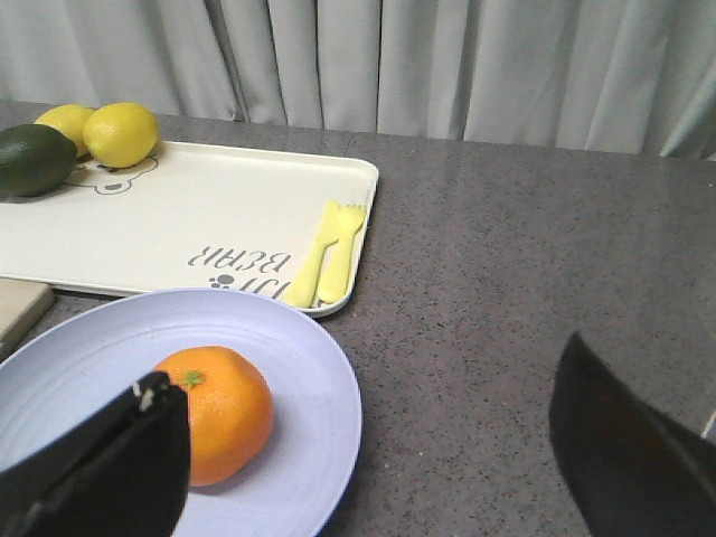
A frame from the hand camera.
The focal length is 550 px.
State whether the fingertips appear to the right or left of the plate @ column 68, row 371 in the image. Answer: right
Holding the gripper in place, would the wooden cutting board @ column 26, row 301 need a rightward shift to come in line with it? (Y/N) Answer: Y.
